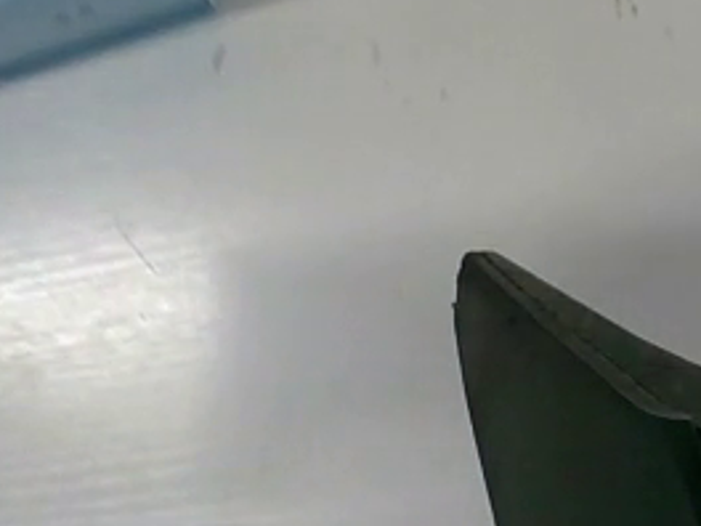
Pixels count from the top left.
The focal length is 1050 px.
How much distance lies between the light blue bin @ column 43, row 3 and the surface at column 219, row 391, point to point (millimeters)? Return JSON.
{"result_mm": 122}
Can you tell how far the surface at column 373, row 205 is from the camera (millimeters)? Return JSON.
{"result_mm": 306}
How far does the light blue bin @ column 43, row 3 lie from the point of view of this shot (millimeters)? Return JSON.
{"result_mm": 251}
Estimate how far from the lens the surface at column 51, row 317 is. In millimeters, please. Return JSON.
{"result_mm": 308}
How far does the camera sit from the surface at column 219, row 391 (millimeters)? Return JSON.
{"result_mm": 306}
